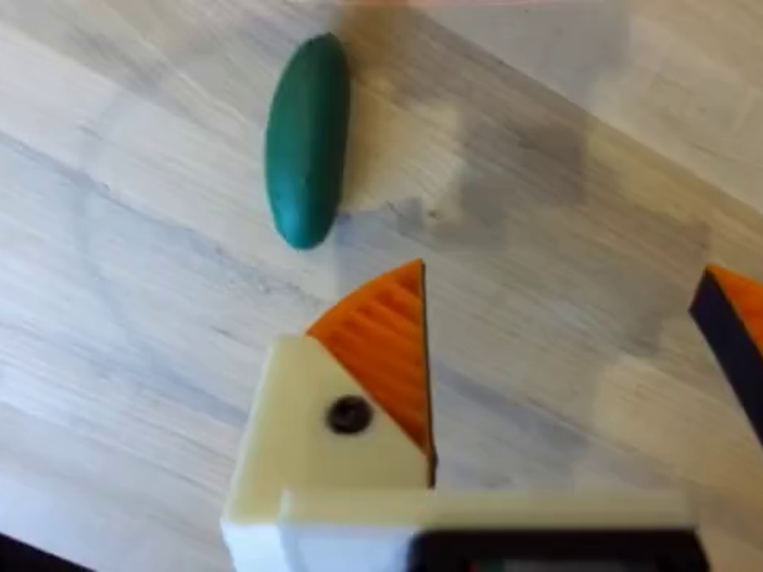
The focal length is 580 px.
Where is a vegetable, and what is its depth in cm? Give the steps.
Position in the image: (305, 140)
Edges: (303, 248), (311, 39)
Span in the image = √((311 − 303)² + (248 − 39)²) = 209 px
Real span ≈ 9.2 cm
Distance from the camera = focal length × real span ÷ span in the image = 580 × 9.2 ÷ 209 = 25.5 cm
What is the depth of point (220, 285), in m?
0.298
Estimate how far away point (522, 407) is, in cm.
30.7
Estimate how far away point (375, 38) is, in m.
0.274
